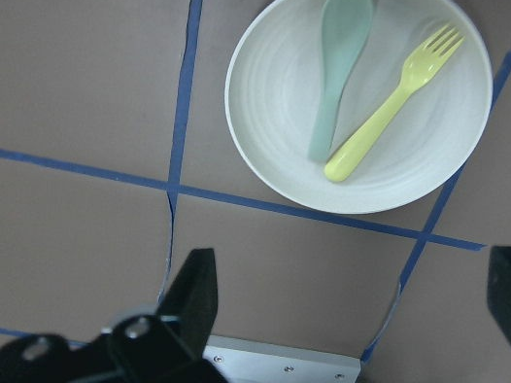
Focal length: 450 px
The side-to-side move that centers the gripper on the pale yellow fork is 0.043 metres to the right.
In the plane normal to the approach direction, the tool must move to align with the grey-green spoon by 0.004 metres to the left and 0.063 metres up.
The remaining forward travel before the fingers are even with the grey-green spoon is 0.206 metres.
